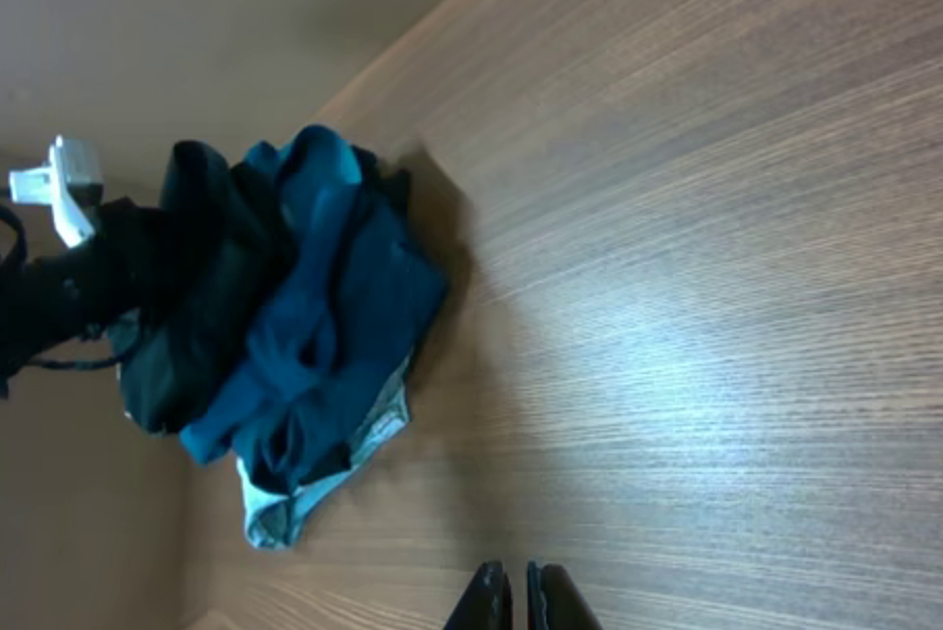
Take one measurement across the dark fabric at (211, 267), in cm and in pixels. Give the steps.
True size ≈ 21.0 cm
Edges: (156, 431), (246, 165)
Apparent size = √((246 - 156)² + (431 - 165)²) = 281 px
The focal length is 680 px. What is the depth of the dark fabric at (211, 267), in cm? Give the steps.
Depth = focal length · true size / apparent size = 680 · 21.0 / 281 = 50.8 cm
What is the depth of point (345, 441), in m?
0.551
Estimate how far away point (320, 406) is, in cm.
49.9
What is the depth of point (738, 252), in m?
0.336
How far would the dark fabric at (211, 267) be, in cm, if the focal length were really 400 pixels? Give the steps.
Depth = focal length · true size / apparent size = 400 · 21.0 / 281 = 29.9 cm
